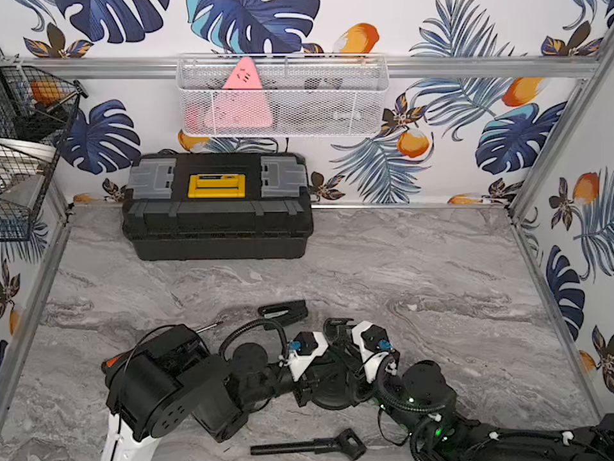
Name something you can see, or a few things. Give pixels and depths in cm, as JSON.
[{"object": "pink triangular object", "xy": [241, 99], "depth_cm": 93.8}, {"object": "black plastic toolbox", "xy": [178, 206], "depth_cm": 99.3}]
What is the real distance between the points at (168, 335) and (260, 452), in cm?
36.4
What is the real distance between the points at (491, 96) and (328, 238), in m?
0.469
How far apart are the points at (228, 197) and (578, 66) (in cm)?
74.6
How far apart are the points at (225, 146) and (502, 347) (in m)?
0.751
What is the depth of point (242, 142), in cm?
111.8
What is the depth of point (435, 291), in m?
1.079
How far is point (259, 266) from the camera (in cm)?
111.7
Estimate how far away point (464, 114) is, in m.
1.058
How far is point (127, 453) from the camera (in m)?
0.571
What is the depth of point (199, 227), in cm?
103.4
